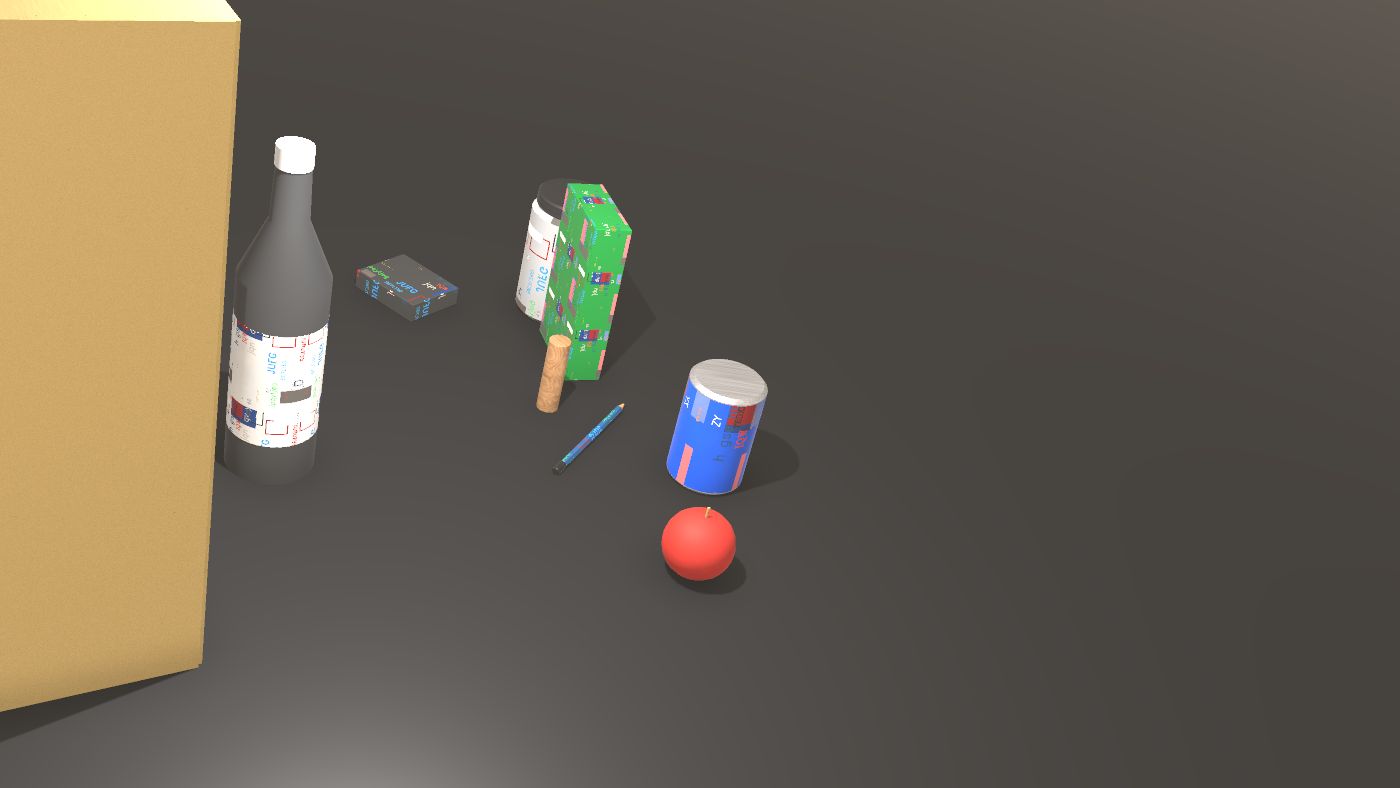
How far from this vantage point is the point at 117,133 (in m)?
0.826

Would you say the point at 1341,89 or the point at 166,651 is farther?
the point at 1341,89

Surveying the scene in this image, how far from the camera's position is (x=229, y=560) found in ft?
3.889

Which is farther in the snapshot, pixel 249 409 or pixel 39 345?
pixel 249 409

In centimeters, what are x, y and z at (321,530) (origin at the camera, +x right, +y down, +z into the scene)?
(-31.4, 11.3, 123.9)

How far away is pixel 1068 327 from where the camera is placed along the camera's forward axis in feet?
6.128

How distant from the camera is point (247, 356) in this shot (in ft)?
3.960

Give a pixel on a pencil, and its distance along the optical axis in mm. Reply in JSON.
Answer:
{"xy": [587, 440], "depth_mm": 1419}

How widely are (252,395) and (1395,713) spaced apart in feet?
3.445

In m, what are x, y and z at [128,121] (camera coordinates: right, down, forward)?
(-0.316, -0.151, 0.825)

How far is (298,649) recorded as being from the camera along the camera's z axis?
112.2 centimetres

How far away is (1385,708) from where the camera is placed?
1362 mm

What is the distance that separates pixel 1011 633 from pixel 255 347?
0.695 m

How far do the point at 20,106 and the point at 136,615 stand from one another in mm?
388

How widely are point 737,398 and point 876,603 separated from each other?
0.723ft

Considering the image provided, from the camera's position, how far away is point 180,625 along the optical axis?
105.4cm

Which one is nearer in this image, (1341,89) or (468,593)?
(468,593)

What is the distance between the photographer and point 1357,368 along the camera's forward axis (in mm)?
1958
